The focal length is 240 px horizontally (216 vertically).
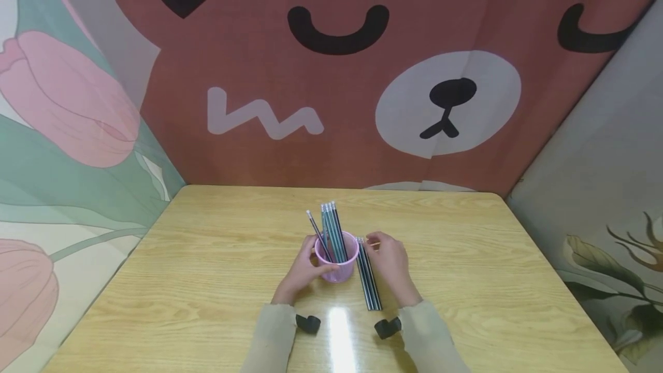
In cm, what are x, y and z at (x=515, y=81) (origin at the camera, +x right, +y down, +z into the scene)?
(40.2, -25.2, 52.7)

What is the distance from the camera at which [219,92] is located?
56.2cm

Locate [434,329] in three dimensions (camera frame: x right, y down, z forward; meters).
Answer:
(0.161, 0.241, 0.371)

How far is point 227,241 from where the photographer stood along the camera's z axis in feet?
2.019

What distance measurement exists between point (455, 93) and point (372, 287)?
50.5 centimetres

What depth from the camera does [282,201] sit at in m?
0.735

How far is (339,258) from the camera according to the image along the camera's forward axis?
53.4 centimetres

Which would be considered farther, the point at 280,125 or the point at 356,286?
the point at 280,125

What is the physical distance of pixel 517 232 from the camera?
649mm

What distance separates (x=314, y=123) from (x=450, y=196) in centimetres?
48.6

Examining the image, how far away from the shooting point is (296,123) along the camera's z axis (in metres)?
0.608

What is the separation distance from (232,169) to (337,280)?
1.539ft

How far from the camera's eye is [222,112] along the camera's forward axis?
59.6cm

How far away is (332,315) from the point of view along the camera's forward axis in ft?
1.564

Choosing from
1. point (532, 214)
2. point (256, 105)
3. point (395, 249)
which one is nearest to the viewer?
point (395, 249)

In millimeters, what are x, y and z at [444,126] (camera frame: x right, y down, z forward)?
(284, -164, 602)

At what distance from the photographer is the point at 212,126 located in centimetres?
61.9

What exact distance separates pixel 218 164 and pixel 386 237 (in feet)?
1.797

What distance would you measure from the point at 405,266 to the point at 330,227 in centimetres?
16.8

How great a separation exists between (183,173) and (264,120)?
0.370 meters

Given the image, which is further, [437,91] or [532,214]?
[532,214]

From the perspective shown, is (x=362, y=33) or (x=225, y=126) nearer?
(x=362, y=33)

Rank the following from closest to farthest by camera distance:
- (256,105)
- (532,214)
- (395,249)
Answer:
(395,249), (256,105), (532,214)
